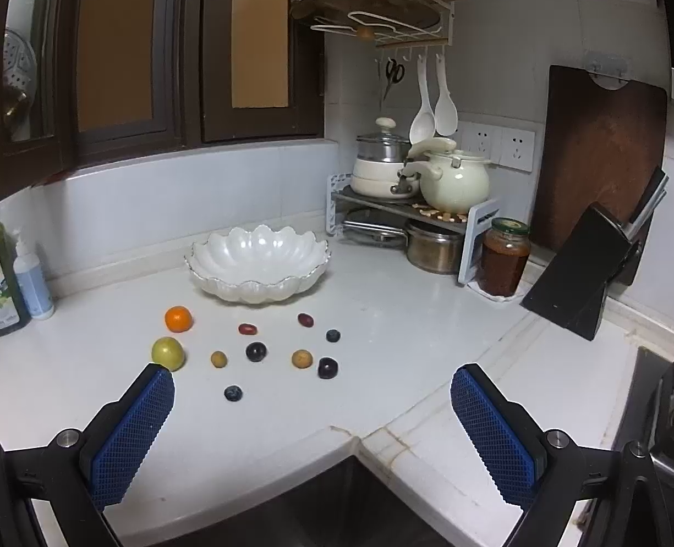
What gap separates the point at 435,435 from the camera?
0.351 m

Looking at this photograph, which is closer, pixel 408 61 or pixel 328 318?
pixel 328 318

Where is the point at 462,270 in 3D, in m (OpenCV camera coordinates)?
(0.252, -0.004, 0.649)

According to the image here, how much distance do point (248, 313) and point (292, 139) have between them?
1.711 ft

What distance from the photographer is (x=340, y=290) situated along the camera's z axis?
2.160ft

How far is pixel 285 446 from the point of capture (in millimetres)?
334

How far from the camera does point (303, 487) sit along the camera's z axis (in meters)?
0.327

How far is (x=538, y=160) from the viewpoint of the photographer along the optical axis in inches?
24.22

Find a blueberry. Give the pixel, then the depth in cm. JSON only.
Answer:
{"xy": [233, 393], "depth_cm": 38.5}

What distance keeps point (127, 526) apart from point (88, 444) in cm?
28.5

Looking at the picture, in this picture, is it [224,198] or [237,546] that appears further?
[224,198]

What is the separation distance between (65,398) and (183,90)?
67.9cm

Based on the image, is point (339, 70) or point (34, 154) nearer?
point (34, 154)

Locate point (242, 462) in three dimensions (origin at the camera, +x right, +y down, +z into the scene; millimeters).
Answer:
(-95, 200, 307)

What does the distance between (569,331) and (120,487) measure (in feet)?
2.247

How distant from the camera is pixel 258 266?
71.4 cm

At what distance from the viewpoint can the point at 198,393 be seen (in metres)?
0.390

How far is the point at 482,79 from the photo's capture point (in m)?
0.648
